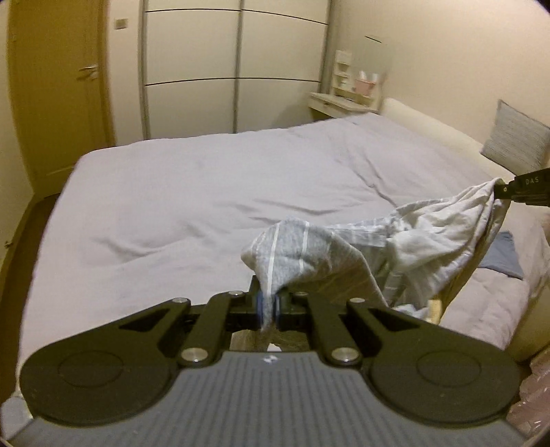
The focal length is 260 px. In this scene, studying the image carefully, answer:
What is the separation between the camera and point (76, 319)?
396 mm

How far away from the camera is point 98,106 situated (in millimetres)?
1656

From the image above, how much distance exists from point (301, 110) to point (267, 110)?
345 millimetres

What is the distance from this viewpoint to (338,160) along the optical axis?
1.096 m

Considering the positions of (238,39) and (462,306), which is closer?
(462,306)

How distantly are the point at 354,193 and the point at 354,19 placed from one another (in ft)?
6.940

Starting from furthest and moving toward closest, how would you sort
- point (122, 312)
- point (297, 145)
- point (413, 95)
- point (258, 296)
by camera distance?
point (413, 95) → point (297, 145) → point (122, 312) → point (258, 296)

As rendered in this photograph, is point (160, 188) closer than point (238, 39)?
Yes

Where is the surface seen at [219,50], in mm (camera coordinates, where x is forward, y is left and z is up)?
(1733, 468, 1460)

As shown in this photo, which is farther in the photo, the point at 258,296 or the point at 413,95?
the point at 413,95

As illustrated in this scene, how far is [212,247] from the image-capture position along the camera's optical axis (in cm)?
61.7

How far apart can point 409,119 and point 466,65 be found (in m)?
0.638

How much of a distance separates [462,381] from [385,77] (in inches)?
92.33

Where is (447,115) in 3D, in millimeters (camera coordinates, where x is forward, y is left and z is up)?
(1402, -1209, 785)

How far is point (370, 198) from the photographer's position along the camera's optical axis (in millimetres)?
892

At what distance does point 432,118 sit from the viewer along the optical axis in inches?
59.13

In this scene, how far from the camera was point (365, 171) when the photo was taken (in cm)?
102.6

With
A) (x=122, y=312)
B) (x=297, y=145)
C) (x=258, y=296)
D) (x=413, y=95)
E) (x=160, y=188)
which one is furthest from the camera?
(x=413, y=95)

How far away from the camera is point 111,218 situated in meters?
0.647

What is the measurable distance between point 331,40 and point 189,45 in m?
1.356

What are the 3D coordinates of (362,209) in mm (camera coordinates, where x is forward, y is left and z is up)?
(830, -288, 56)

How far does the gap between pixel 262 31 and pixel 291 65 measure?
16.94 inches

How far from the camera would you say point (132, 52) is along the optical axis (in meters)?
1.512
